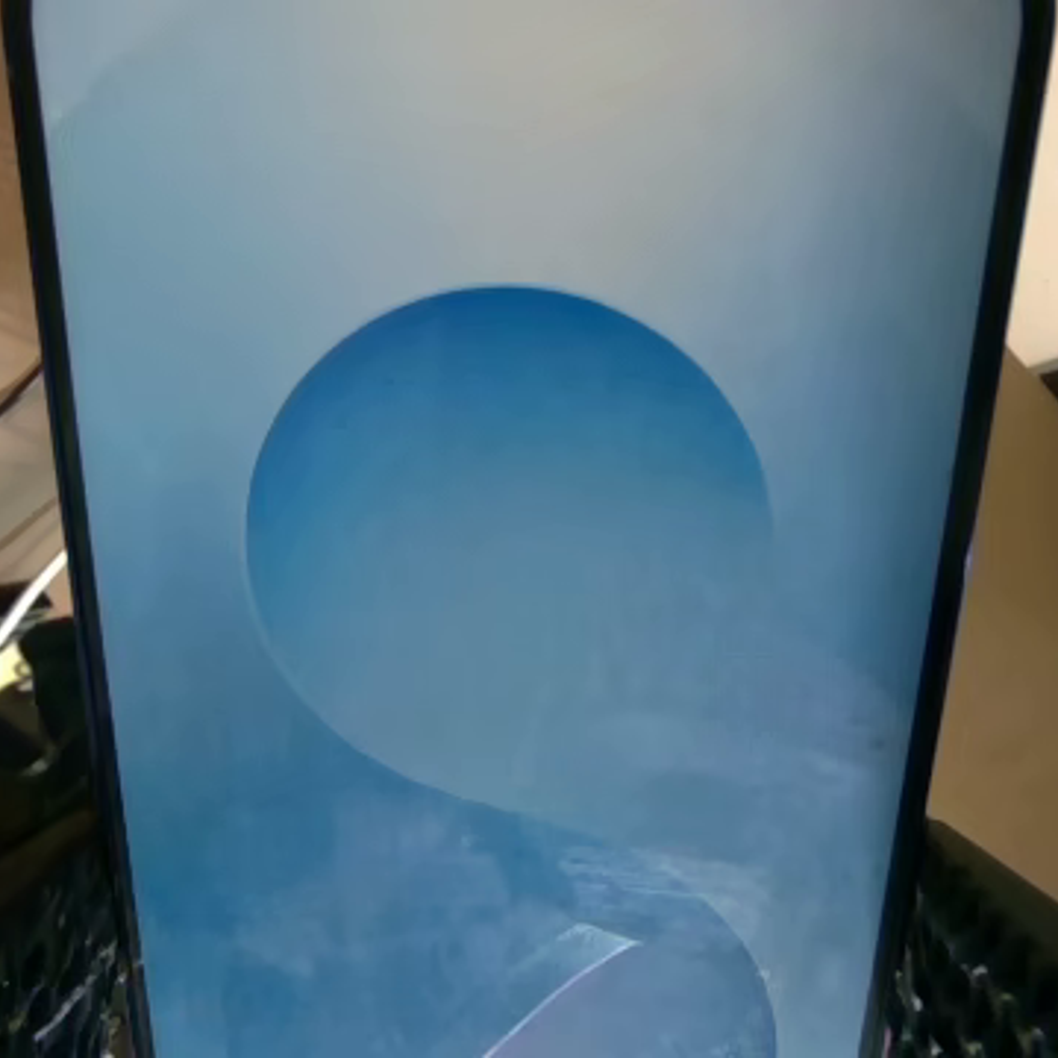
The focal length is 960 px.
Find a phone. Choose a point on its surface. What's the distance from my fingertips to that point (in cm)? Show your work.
Where the fingertips would meet: at (505, 867), depth: about 9.5 cm
Phone: at (524, 274), depth: about 7.5 cm
Ahead = object depth - fingertip depth = 7.5 - 9.5 = -2.0 cm
Right of the fingertips: about 0.2 cm
Down from the fingertips: about -5.4 cm
Distance = sqrt(ahead^2 + right^2 + down^2) = sqrt((-2.0)^2 + 0.2^2 + (-5.4)^2) = 5.8 cm
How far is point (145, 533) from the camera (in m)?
0.080
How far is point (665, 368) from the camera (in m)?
0.077
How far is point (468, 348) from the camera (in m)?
0.077
